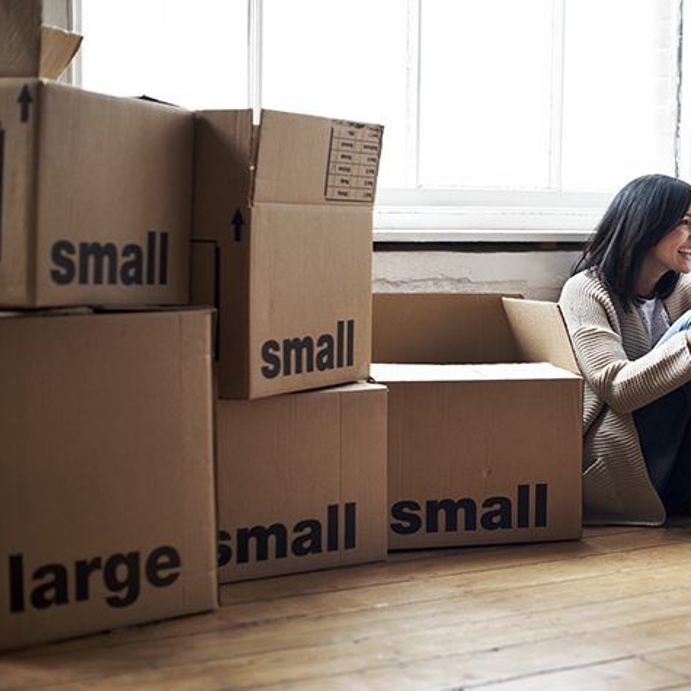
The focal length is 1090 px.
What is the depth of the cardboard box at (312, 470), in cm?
188.1
